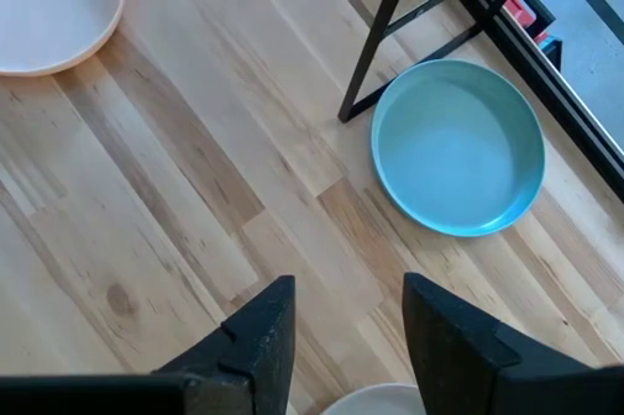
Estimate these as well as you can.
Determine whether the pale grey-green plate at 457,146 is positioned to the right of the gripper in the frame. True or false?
True.
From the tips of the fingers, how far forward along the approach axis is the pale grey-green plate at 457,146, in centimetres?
Around 33 cm forward.
